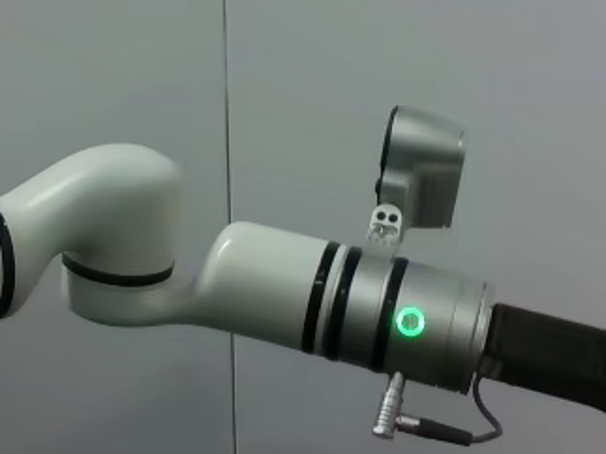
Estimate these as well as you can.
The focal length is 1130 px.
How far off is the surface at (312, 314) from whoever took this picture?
55.9 centimetres.
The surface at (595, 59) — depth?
82.8 centimetres.
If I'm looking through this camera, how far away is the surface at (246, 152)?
78.2 centimetres.
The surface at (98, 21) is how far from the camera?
76.5 centimetres.
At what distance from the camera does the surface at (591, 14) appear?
82.9 centimetres.
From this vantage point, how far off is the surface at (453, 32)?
81.1 centimetres.
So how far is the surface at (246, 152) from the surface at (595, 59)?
26.3 centimetres.
